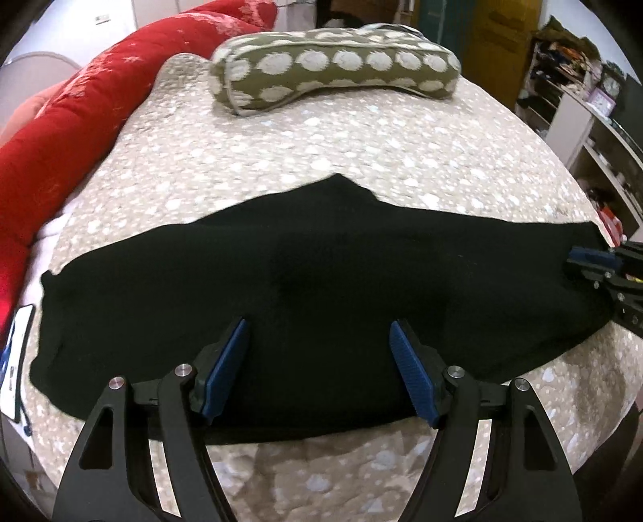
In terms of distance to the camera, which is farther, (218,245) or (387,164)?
(387,164)

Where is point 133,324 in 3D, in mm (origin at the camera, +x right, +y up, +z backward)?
(-116, -39, -121)

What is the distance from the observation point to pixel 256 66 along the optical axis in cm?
23.5

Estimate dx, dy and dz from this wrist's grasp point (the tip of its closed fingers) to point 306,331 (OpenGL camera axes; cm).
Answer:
(-0.6, 0.0, 0.7)

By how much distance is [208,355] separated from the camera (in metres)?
0.082

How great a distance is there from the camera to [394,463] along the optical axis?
0.097m

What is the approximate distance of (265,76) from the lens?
0.810 ft

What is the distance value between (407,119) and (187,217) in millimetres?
290

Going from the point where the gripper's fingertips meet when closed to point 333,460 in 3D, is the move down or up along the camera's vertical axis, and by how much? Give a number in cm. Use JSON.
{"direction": "down", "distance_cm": 7.0}

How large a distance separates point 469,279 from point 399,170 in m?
0.127

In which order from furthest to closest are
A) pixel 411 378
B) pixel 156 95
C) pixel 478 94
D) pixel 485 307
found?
1. pixel 478 94
2. pixel 156 95
3. pixel 485 307
4. pixel 411 378

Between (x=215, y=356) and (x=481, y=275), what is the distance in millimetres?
160

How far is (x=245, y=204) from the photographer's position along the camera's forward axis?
171 mm

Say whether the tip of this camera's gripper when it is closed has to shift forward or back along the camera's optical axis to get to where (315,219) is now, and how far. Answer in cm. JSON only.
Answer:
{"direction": "forward", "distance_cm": 2.7}

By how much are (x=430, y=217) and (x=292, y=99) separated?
286 mm

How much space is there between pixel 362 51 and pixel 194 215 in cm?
31.9

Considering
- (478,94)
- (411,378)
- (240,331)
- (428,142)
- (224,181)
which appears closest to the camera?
(411,378)

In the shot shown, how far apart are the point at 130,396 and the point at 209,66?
405 mm

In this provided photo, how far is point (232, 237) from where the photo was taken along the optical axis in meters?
0.146

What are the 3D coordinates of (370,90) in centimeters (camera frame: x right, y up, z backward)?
(8.3, 27.6, -32.1)

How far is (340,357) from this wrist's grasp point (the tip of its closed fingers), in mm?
22

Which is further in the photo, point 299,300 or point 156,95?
point 156,95

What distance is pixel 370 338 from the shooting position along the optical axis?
120mm

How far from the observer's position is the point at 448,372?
2.77 inches

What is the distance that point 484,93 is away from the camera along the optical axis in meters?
0.420

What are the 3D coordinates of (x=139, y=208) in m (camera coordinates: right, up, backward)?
(-0.184, 0.056, -0.202)

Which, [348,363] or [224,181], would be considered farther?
[224,181]
